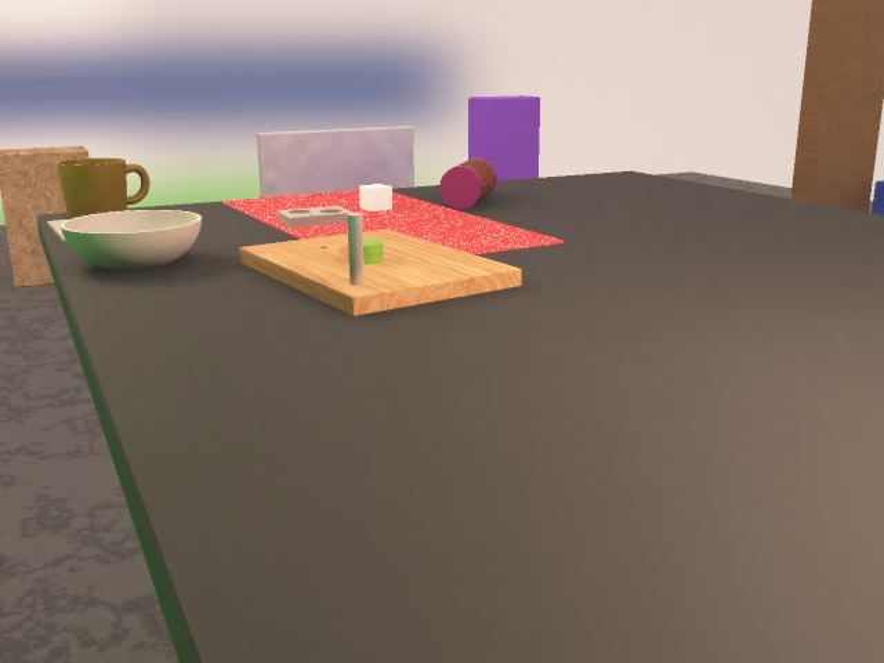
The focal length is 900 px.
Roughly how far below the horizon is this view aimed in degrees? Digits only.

17

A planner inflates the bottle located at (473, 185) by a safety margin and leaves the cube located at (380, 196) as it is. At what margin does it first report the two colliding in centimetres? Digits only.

5.8

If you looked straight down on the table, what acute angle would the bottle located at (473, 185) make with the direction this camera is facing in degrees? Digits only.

15

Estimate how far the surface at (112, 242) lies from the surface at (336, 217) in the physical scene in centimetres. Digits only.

30.0

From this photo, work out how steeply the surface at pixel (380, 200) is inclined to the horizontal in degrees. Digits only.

90

